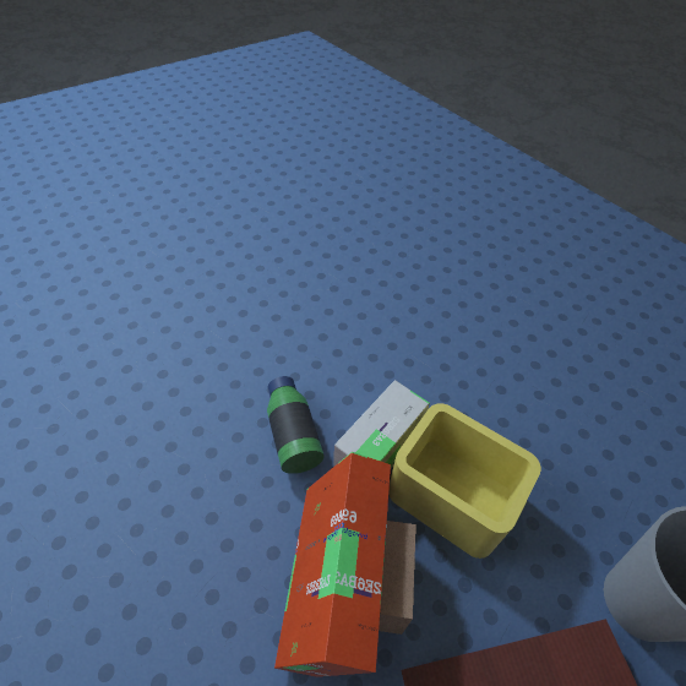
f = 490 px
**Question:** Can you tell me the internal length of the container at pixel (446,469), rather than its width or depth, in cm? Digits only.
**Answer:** 9.7

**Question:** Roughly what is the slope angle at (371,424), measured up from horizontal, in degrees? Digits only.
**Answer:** 0

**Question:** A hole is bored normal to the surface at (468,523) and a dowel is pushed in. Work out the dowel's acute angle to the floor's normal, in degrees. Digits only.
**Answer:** 89

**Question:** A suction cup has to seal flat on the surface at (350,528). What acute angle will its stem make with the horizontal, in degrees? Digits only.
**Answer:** 66

